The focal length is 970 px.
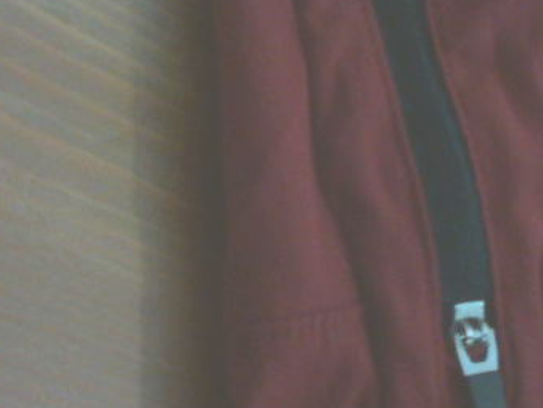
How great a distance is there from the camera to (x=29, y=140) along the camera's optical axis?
0.460ft

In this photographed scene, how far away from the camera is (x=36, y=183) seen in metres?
0.14

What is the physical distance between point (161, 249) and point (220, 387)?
2.3cm

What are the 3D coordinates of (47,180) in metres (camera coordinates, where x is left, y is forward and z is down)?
(0.032, 0.141, -0.003)

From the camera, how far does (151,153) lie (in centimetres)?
15.0

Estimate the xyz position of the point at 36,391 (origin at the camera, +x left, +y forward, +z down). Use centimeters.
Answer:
(3.2, 13.4, 2.5)

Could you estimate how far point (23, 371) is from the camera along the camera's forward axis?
5.24 inches

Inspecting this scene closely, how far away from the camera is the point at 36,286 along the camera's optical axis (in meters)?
0.14

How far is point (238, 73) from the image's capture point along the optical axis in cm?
14.6

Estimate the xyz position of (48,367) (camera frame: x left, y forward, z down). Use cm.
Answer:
(3.0, 13.5, 2.2)

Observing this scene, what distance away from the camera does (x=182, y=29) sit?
0.16m

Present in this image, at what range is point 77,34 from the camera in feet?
0.48

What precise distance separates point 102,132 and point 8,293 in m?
0.03

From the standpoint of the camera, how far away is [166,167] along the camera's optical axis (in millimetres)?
151
